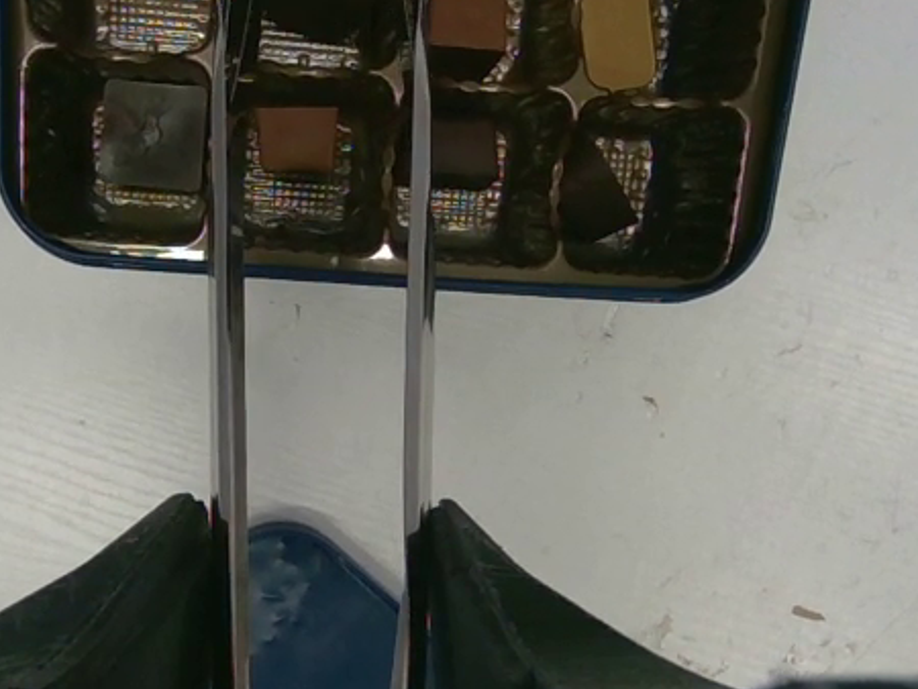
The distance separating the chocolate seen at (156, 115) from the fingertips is 12cm.
